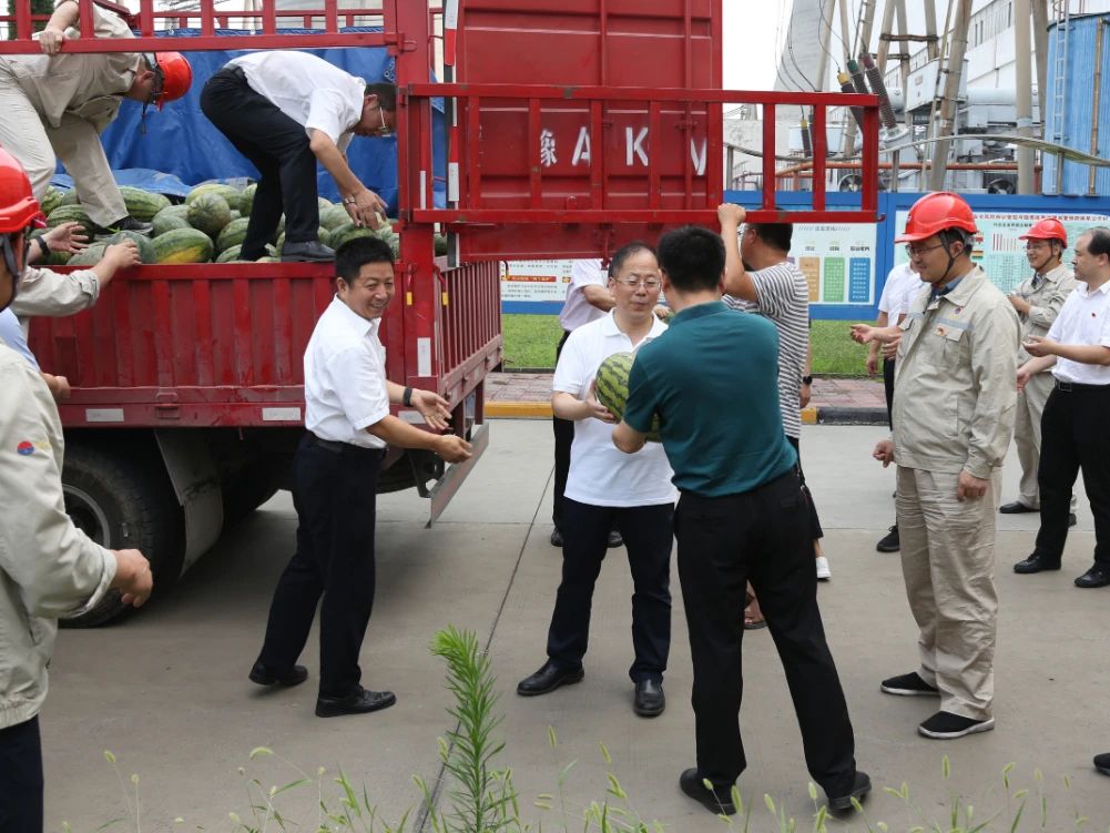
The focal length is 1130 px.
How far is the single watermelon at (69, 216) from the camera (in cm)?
582.0
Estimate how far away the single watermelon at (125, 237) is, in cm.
535.9
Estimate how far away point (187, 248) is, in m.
5.699
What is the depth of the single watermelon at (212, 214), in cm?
612.9
